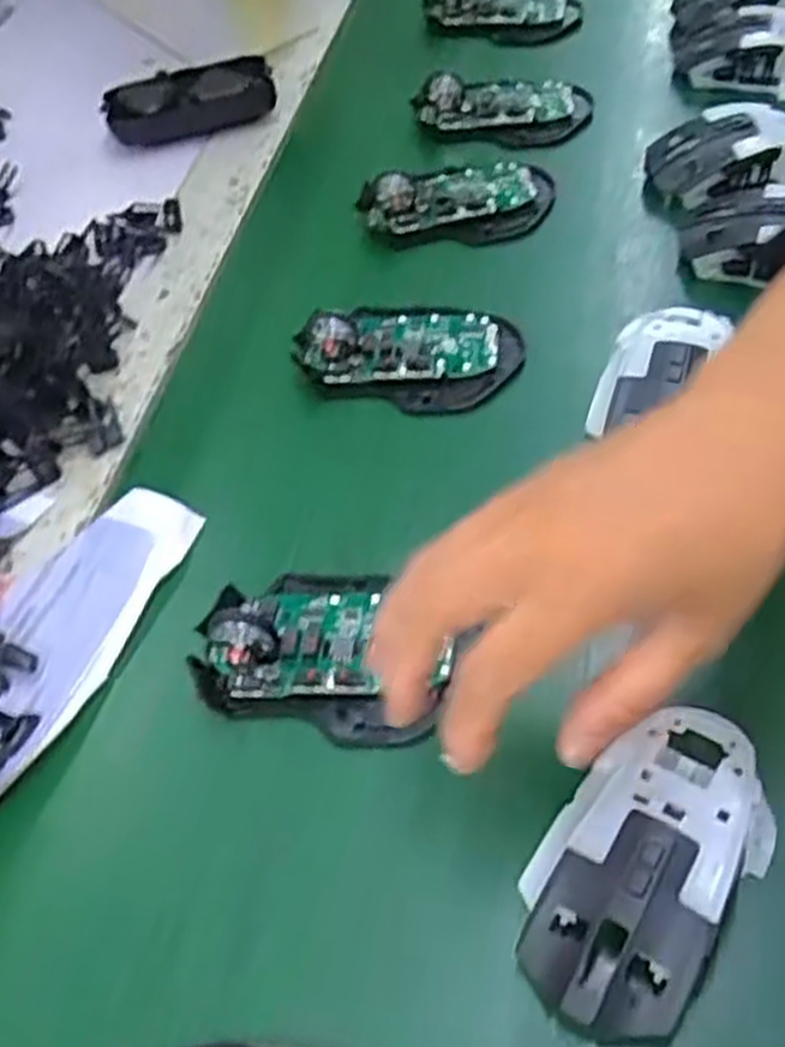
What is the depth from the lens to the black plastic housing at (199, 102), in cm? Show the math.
Edges: (105, 121), (274, 83)
Physical size parallel to the image plane ≈ 11.5 cm
Size in the image = sqrt((274 - 105)^2 + (121 - 83)^2) = 173 px
Focal length ≈ 930 px
Depth = focal length * physical size / size in the image = 930 * 11.5 / 173 = 61.8 cm
